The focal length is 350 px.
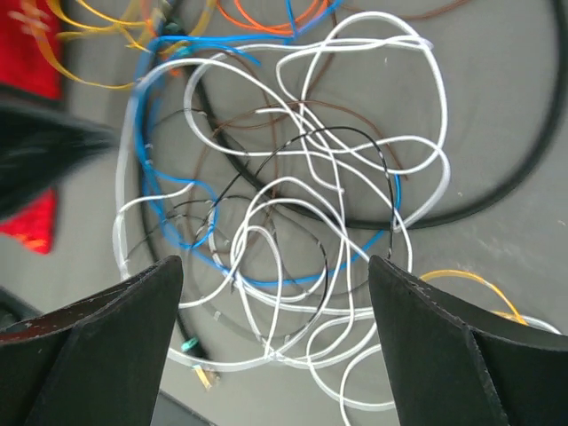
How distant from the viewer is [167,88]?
0.275 m

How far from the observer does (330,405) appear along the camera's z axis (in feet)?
0.858

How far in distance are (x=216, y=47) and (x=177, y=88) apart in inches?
1.75

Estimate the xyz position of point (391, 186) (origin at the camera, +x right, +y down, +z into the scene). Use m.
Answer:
(0.071, -0.019, 0.230)

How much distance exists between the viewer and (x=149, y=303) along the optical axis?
0.110 metres

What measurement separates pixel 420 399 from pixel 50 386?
0.291ft

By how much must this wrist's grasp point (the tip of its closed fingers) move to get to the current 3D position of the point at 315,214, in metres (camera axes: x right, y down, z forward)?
(0.026, -0.021, 0.098)

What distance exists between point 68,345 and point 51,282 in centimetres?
33.5

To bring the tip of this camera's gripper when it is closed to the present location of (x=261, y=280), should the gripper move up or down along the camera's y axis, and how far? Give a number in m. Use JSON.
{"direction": "down", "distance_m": 0.029}

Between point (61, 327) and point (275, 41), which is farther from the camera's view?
point (275, 41)

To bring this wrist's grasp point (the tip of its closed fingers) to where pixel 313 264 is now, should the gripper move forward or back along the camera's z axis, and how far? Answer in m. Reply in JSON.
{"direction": "forward", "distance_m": 0.104}

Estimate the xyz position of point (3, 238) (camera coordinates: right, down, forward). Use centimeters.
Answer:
(-29.1, 2.3, 35.7)

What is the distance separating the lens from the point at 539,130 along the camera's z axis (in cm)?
20.1

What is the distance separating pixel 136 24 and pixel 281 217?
0.641 ft

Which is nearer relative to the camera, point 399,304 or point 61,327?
point 61,327

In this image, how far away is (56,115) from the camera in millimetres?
181

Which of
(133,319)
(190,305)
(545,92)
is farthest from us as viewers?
(190,305)

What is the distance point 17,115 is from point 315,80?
0.567 feet

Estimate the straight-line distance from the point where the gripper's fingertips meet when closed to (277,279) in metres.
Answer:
0.118

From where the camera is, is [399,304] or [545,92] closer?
[399,304]

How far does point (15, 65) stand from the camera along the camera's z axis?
281 mm

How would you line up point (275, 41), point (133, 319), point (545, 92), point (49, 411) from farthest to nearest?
point (275, 41), point (545, 92), point (133, 319), point (49, 411)

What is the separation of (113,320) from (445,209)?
0.201 m

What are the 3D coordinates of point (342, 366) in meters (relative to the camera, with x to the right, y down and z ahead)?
(0.043, 0.110, 0.254)

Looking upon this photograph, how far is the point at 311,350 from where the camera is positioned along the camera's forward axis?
0.858 ft

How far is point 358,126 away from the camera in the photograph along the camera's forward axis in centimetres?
23.3

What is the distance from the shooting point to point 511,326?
0.077 metres
